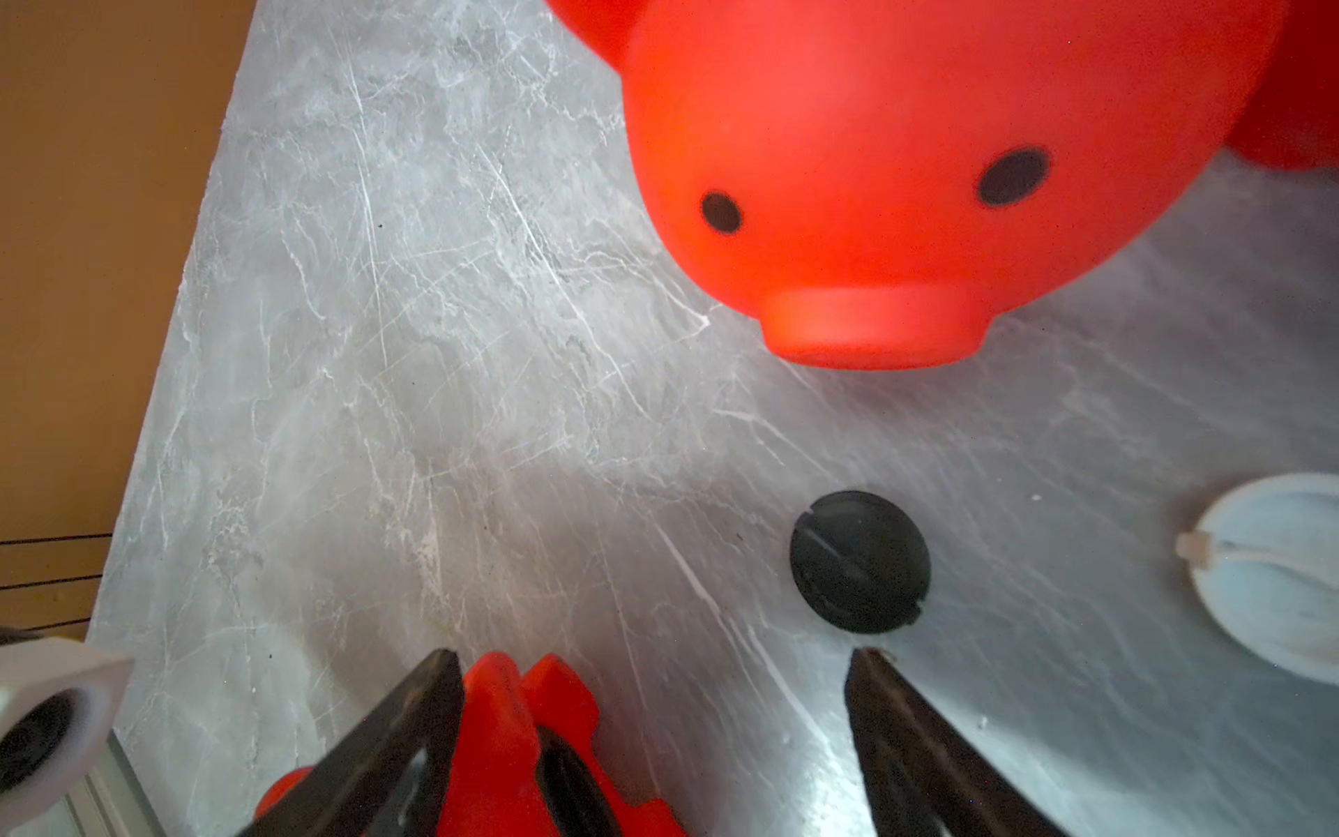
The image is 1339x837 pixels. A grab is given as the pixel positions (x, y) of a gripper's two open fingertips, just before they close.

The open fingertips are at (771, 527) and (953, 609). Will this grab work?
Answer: Yes

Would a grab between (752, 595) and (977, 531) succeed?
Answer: No

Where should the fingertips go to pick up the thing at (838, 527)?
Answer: [[750, 533], [990, 590]]

